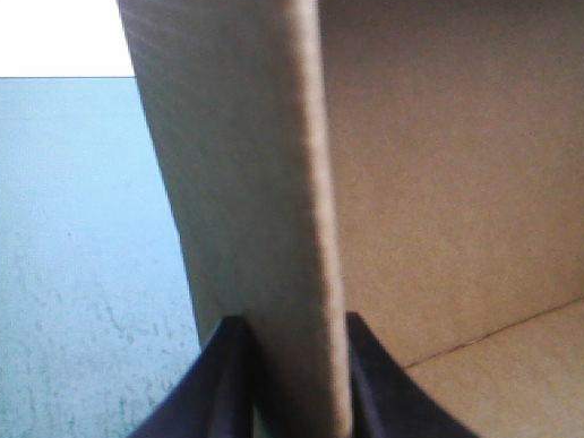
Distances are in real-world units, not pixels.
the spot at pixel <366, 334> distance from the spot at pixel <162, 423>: 42 mm.
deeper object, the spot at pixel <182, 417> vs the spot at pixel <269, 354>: The spot at pixel <269, 354>.
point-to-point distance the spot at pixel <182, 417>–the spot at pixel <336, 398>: 24 mm.
